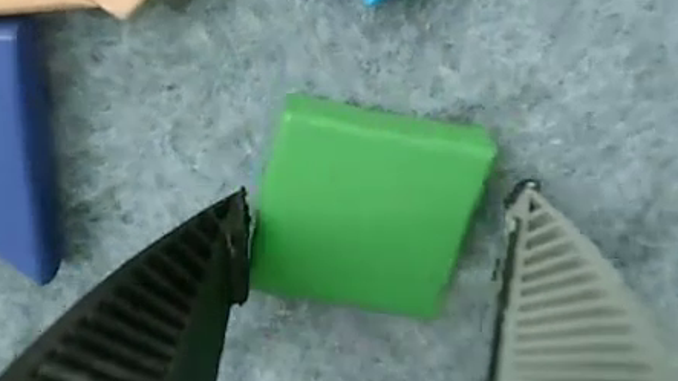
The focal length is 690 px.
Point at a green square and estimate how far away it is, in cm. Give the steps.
Location: (369, 196)
Endpoints: (260, 190), (466, 227)
Apparent size = sqrt((466 - 260)^2 + (227 - 190)^2) = 209 px
Actual size ≈ 3.3 cm
Depth = focal length * actual size / apparent size = 690 * 3.3 / 209 = 10.9 cm
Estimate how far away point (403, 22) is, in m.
0.11
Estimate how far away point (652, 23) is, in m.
0.11
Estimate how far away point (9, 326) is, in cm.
13.4
